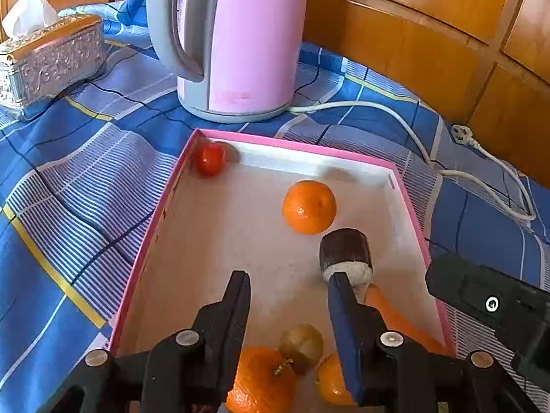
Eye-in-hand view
Measure the width of the small red tomato near (211, 158) from the image. 2.8 centimetres
Find the depth of the small red tomato near (211, 158). 24.4 centimetres
Say which is more distant from the camera: the orange pepper near (400, 321) or the pink-rimmed white tray near (171, 200). the pink-rimmed white tray
Is it the silver tissue box near (46, 63) or the greenish fruit near (301, 345) that's closer to the camera? the greenish fruit
